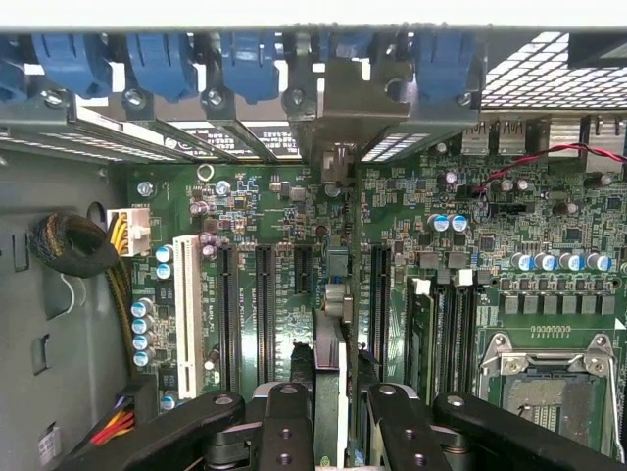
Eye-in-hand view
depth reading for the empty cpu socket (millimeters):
212
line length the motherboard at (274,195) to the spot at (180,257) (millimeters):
58
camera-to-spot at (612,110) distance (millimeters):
166
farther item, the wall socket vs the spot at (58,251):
No wall socket in this image.
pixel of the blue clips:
(157,60)
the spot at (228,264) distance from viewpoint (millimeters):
206
